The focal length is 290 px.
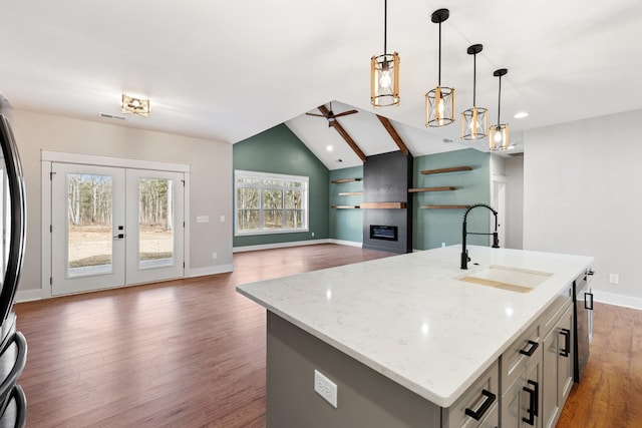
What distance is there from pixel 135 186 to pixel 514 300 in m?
5.35

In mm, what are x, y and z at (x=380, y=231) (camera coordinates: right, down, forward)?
(1823, 521, 8828)

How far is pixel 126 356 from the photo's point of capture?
2.56 metres

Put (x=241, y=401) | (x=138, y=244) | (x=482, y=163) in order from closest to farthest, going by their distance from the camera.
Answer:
(x=241, y=401) → (x=138, y=244) → (x=482, y=163)

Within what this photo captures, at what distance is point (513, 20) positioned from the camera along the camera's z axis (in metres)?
2.06

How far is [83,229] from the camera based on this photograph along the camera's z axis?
4398mm

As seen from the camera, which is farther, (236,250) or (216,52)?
(236,250)

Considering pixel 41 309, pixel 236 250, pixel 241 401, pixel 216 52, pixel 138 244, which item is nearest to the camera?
pixel 241 401

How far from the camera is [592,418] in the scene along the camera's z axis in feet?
6.16

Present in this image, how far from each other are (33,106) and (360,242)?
26.7ft

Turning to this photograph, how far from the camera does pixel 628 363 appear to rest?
252cm

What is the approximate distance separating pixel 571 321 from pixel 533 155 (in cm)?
366

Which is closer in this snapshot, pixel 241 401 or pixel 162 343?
pixel 241 401

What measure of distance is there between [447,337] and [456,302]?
0.40 metres

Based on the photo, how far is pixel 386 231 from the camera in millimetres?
8656

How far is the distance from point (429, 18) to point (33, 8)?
2.72 meters

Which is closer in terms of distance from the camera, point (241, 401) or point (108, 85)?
point (241, 401)

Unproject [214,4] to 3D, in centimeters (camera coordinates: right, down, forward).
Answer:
(-72, -141, 194)

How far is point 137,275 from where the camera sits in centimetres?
486

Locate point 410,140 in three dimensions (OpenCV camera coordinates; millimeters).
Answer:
(2400, -1958, 7727)

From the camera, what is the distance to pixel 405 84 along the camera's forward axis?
123 inches

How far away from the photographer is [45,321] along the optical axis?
3.32 metres

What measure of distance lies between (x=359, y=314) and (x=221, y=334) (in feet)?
7.68
